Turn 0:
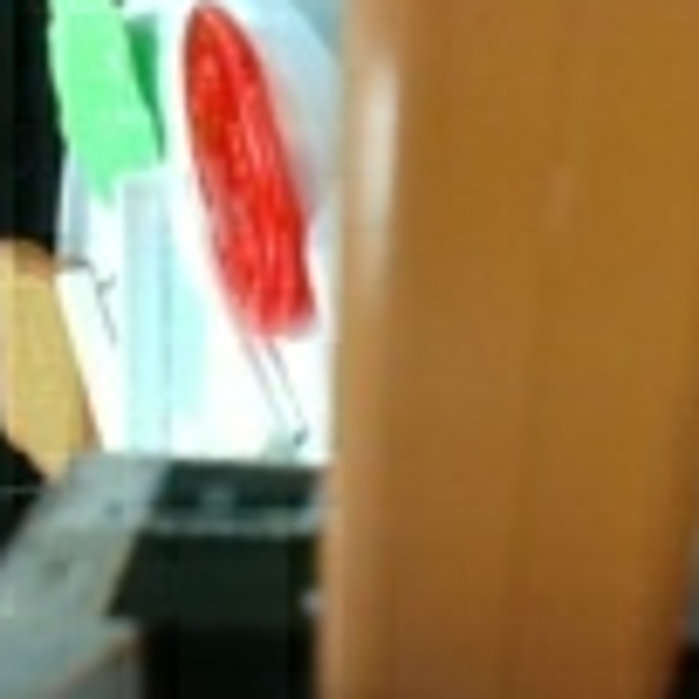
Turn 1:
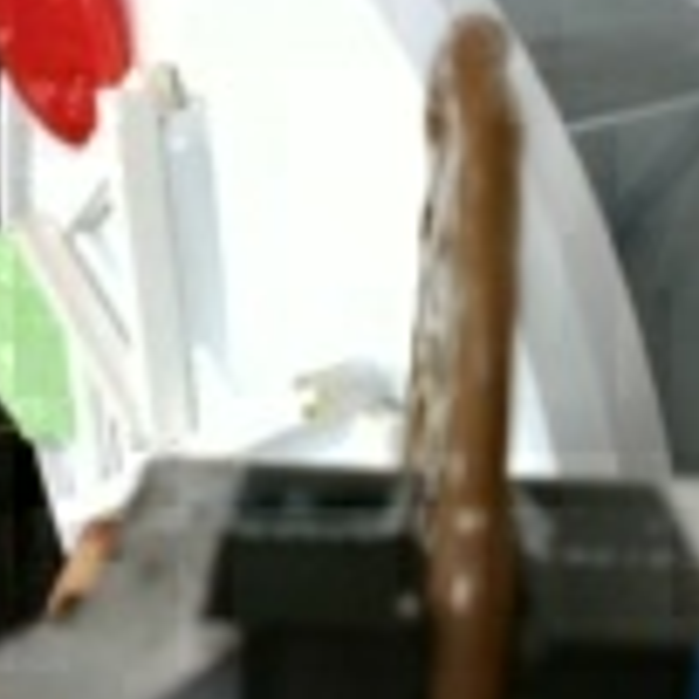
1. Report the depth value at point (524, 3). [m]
About 0.205 m
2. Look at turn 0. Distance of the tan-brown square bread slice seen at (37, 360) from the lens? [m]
About 0.384 m
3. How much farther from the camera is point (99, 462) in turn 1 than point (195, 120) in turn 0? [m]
0.098 m
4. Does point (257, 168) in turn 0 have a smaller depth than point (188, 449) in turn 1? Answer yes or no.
Yes
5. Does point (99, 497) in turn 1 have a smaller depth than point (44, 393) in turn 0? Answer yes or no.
Yes
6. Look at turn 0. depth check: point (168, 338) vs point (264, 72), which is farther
Point (168, 338)
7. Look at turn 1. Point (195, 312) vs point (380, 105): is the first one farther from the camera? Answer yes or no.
Yes
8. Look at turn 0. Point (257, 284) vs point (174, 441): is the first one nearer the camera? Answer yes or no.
Yes
